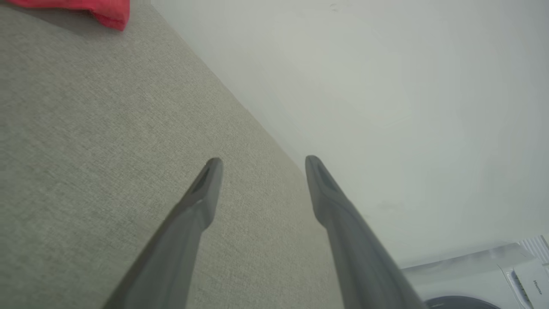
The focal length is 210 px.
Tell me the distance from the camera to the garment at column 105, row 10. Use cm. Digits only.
19.2
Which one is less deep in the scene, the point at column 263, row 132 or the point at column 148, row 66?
point at column 148, row 66
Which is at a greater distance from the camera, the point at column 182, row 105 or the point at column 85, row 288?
point at column 182, row 105
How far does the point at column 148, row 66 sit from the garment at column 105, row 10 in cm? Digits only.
7.0
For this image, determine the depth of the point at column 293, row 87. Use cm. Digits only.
60.6
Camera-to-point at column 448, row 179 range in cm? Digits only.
74.3
